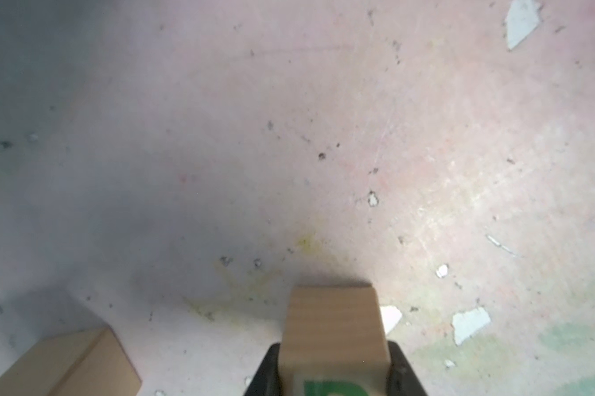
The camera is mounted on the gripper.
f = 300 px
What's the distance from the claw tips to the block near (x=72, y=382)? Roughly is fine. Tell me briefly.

Distance from the fingertips to the block near (x=72, y=382): 77 millimetres.

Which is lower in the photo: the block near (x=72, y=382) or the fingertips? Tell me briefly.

The block near (x=72, y=382) is lower in the photo.

